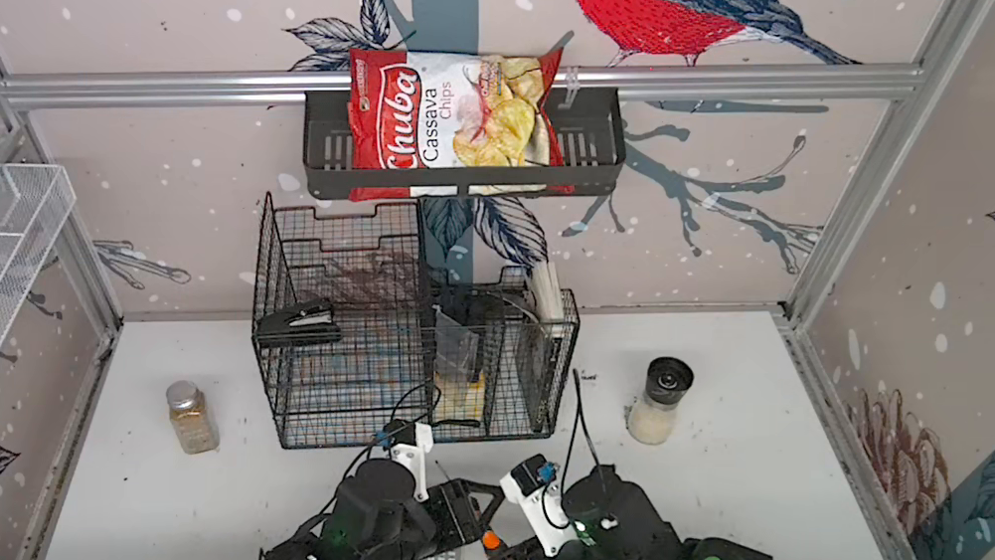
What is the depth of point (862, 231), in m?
1.109
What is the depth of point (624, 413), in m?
1.088
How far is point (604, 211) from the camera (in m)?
1.138
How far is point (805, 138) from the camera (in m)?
1.034
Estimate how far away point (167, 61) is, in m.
0.926
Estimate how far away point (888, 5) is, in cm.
89.4
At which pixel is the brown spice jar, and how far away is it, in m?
(195, 429), 1.018 m
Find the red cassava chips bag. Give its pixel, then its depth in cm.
(409, 110), 87.9 cm
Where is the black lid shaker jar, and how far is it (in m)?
(651, 420), 1.029 m
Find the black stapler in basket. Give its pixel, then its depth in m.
(315, 325), 0.909 m
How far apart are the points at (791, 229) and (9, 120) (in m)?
1.163
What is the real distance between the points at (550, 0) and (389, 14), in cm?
20.1
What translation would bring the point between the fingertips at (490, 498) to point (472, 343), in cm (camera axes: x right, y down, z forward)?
-0.7, -18.3, 17.0
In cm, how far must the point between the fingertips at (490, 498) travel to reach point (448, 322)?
27.4
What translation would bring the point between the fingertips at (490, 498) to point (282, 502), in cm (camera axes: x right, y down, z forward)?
-27.1, 3.9, 19.3
